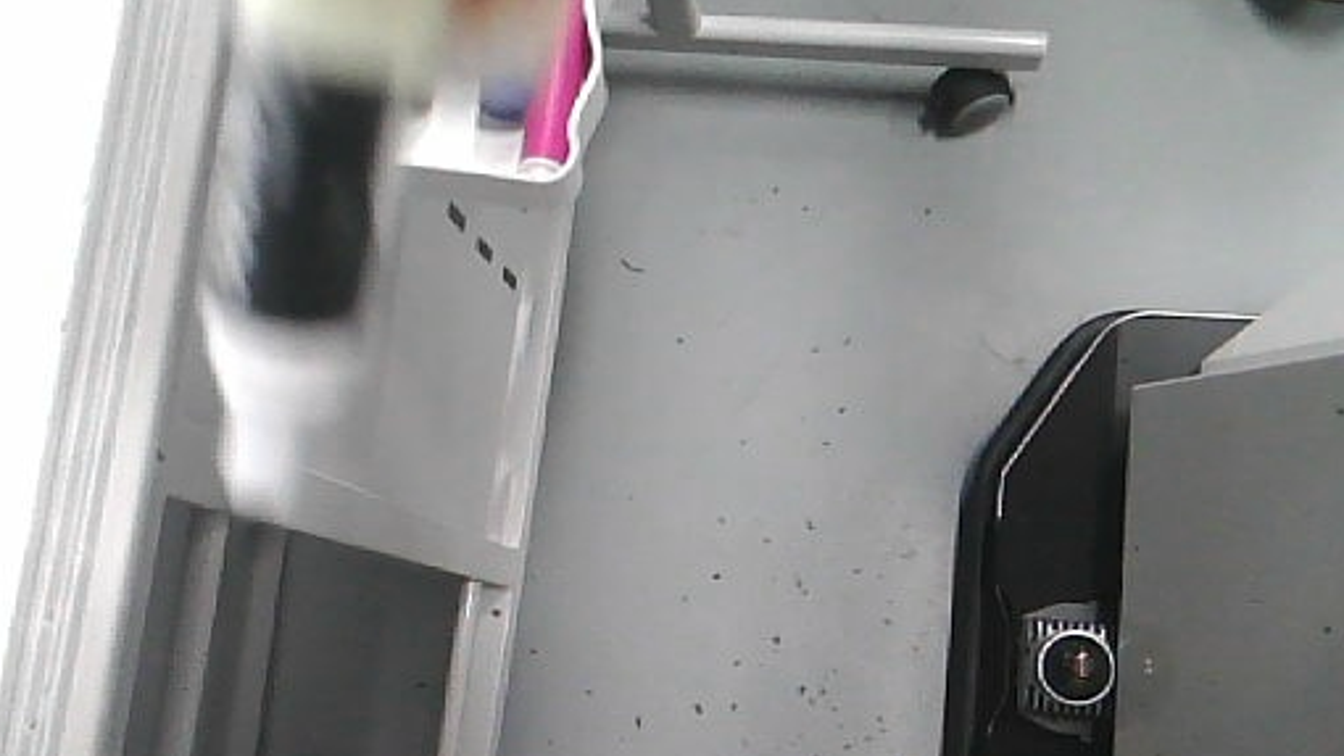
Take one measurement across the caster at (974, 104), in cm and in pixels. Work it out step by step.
True span ≈ 6.8 cm
Opposite edges: (926, 104), (1013, 104)
Span in the image = 1013 − 926 = 87 px
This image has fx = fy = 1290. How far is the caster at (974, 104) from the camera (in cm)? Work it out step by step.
Distance from the camera = focal length × true span ÷ span in the image = 1290 × 6.8 ÷ 87 = 100.8 cm
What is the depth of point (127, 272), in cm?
23.8
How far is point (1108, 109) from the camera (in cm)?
103.3
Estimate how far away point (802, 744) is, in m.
1.004
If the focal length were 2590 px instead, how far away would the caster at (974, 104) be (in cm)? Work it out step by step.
Distance from the camera = focal length × true span ÷ span in the image = 2590 × 6.8 ÷ 87 = 202.4 cm
